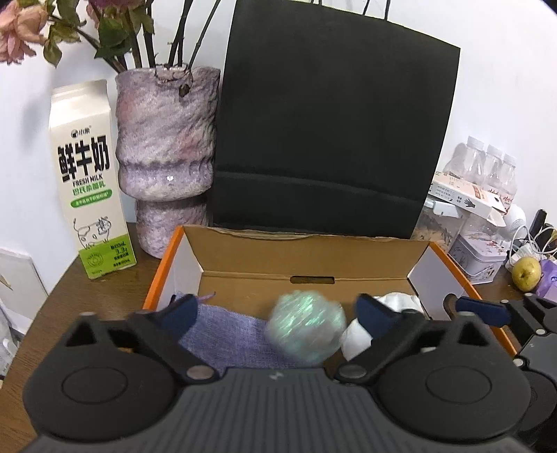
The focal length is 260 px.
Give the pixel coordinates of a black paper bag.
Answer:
(331,139)

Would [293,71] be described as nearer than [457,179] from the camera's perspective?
Yes

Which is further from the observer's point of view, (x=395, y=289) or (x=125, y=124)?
(x=395, y=289)

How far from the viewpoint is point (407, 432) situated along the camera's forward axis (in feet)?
0.118

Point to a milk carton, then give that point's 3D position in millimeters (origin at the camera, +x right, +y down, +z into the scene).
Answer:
[87,181], at (-200, -54, 218)

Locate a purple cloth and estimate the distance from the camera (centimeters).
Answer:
(230, 335), 21.3 centimeters

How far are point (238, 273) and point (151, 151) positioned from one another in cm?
17.4

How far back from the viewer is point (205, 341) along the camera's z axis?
0.189 meters

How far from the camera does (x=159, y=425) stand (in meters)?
0.038

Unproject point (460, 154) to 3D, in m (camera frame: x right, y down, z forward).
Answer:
(0.322, -0.138, 0.358)

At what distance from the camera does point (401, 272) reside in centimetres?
33.5

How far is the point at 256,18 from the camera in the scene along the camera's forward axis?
190 mm

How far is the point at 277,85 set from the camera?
0.227 metres

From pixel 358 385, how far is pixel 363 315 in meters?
0.077

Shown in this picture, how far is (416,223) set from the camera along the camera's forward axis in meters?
0.300

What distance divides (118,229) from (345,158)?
27.2cm

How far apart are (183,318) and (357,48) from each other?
0.895 feet

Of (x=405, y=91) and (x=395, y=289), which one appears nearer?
(x=405, y=91)

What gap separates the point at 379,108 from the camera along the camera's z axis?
233 mm

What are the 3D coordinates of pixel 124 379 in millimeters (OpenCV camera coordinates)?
(-38, 36, 49)

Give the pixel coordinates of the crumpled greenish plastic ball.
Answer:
(306, 326)
